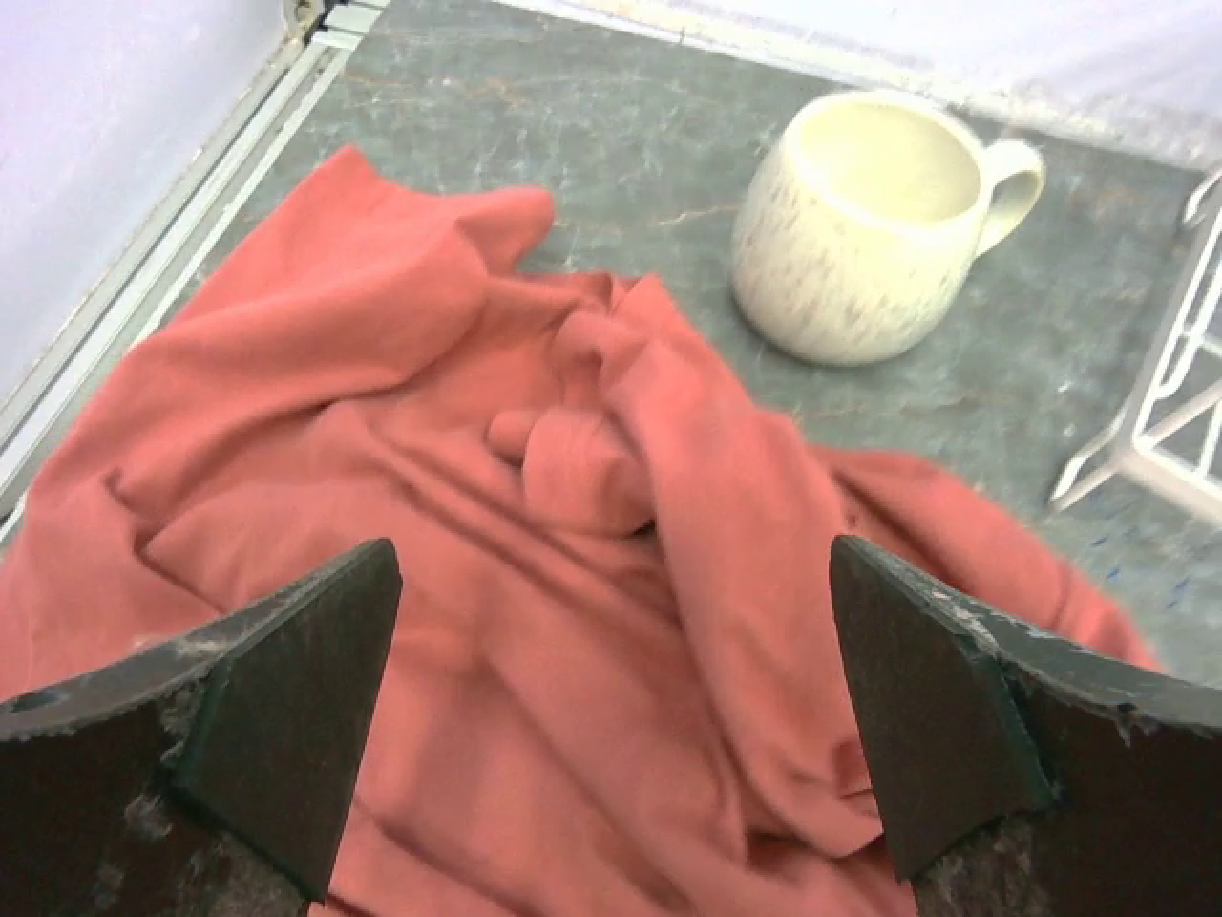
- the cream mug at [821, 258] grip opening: 111 mm
